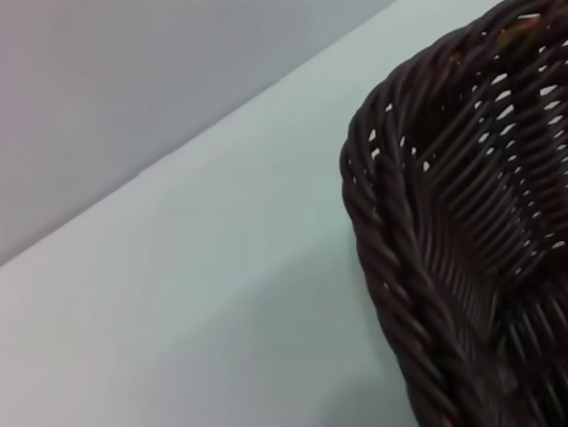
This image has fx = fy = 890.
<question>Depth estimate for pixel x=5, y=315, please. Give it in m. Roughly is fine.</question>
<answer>It's 0.48 metres away.</answer>
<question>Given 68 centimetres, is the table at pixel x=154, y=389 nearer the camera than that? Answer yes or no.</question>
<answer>yes</answer>
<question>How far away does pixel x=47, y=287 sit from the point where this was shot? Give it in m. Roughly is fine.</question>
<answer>Approximately 0.48 metres.</answer>
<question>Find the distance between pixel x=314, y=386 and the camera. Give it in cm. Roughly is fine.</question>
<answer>41 centimetres, roughly.</answer>
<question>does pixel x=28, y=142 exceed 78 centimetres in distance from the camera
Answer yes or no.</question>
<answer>no</answer>
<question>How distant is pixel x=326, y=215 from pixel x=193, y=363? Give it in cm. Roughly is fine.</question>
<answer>They're about 10 centimetres apart.</answer>
